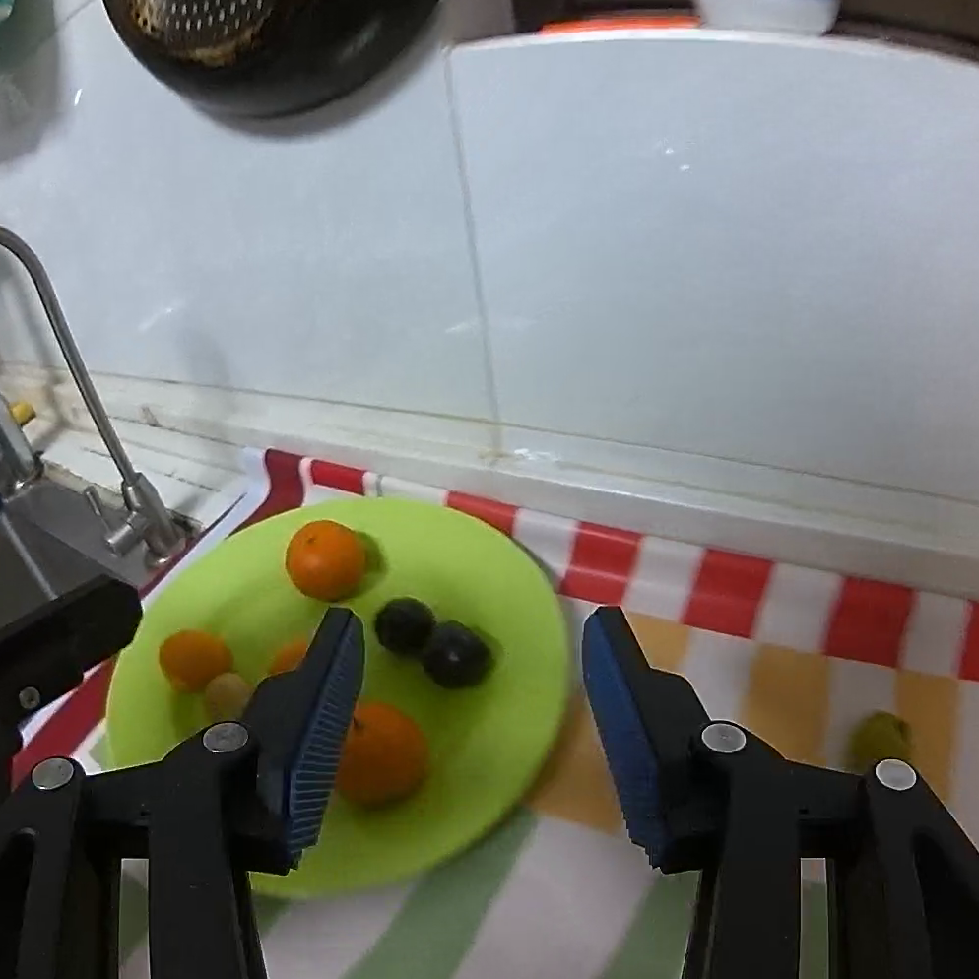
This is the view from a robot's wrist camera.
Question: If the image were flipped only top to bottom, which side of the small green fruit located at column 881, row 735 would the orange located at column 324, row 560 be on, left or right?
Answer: Left

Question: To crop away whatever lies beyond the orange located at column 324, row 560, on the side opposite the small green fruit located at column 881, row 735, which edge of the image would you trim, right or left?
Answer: Left

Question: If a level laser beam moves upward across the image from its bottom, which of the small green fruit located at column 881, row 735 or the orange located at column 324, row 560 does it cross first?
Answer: The small green fruit

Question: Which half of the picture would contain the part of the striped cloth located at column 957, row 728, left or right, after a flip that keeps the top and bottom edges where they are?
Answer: Left

